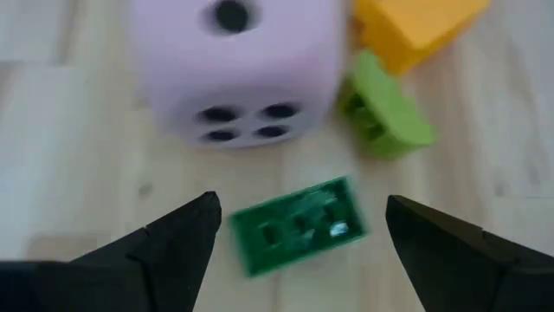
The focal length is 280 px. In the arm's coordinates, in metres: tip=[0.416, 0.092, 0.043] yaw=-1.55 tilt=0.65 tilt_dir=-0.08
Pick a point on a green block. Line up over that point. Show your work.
Green block: pixel (299, 224)
Where the gripper would land: (293, 213)
Error right in the image ≈ 0.003 m
Error up in the image ≈ -0.005 m
Image right, in the arm's axes = (cos(yaw), sin(yaw)) = (cos(-1.55), sin(-1.55)) = (0.021, -1.000)
Image up, in the arm's axes = (-sin(yaw), cos(yaw)) = (1.000, 0.021)
Move = error right · image right + error up · image up = 0.003 · (0.021, -1.000) + (-0.005) · (1.000, 0.021) = (-0.005, -0.003) m
Target = tip + move = (0.416, 0.092) + (-0.005, -0.003) = (0.411, 0.089) m
Length of the move = √((-0.005)² + (-0.003)²) = 0.006 m
Lined up before the move (within 0.02 m)? 0.006 < 0.02, so yes
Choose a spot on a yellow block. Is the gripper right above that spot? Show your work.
Yellow block: pixel (409, 27)
Where the gripper would land: (293, 213)
Error right in the image ≈ 0.067 m
Error up in the image ≈ 0.107 m
Image right, in the arm's axes = (cos(yaw), sin(yaw)) = (cos(-1.55), sin(-1.55)) = (0.021, -1.000)
Image up, in the arm's axes = (-sin(yaw), cos(yaw)) = (1.000, 0.021)
Move = error right · image right + error up · image up = 0.067 · (0.021, -1.000) + 0.107 · (1.000, 0.021) = (0.108, -0.065) m
Target = tip + move = (0.416, 0.092) + (0.108, -0.065) = (0.524, 0.027) m
Length of the move = √(0.108² + (-0.065)²) = 0.126 m
Lined up (within 0.02 m)? 0.126 ≥ 0.02, so no
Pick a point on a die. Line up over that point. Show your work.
Die: pixel (239, 59)
Where the gripper would land: (293, 213)
Error right in the image ≈ -0.025 m
Error up in the image ≈ 0.046 m
Image right, in the arm's axes = (cos(yaw), sin(yaw)) = (cos(-1.55), sin(-1.55)) = (0.021, -1.000)
Image up, in the arm's axes = (-sin(yaw), cos(yaw)) = (1.000, 0.021)
Move = error right · image right + error up · image up = -0.025 · (0.021, -1.000) + 0.046 · (1.000, 0.021) = (0.045, 0.026) m
Target = tip + move = (0.416, 0.092) + (0.045, 0.026) = (0.461, 0.118) m
Length of the move = √(0.045² + 0.026²) = 0.052 m
Lined up before the move (within 0.02 m)? 0.052 ≥ 0.02, so no
